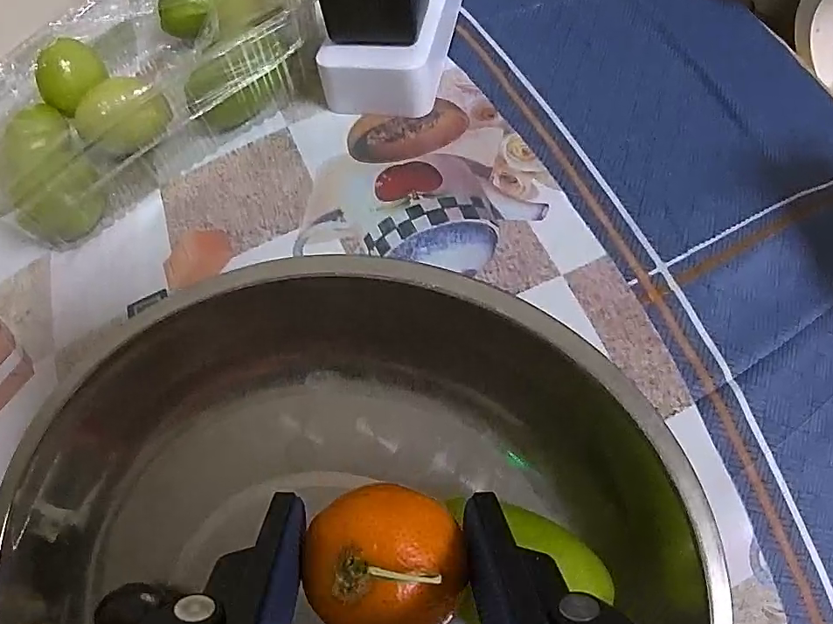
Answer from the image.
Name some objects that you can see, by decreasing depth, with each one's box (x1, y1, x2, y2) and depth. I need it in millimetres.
- green fruit: [35, 38, 108, 116]; 217 mm
- green fruit: [185, 34, 288, 133]; 199 mm
- green fruit: [74, 78, 171, 157]; 191 mm

